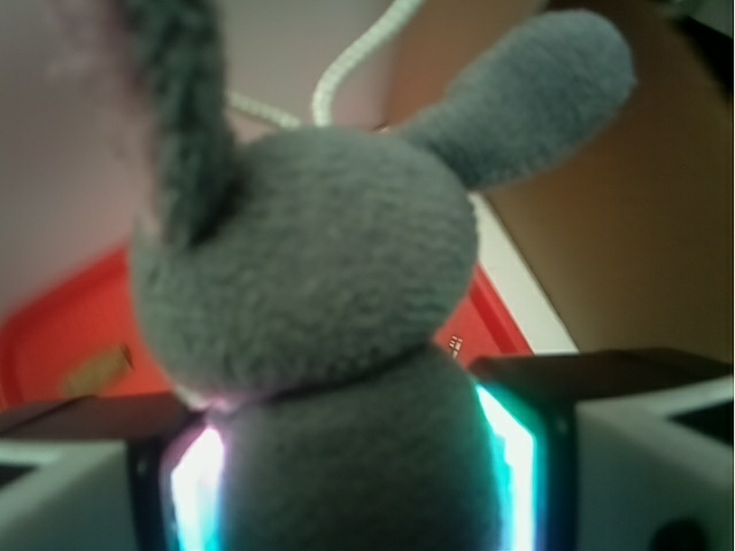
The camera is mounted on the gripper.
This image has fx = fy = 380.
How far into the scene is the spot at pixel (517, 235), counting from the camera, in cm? 35.6
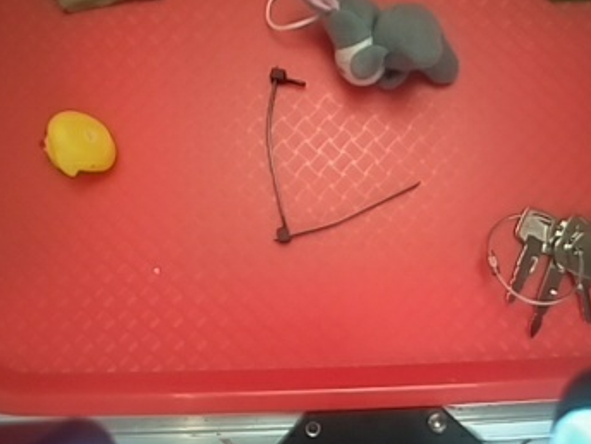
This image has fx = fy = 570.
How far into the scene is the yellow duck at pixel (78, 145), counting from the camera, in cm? 28.5
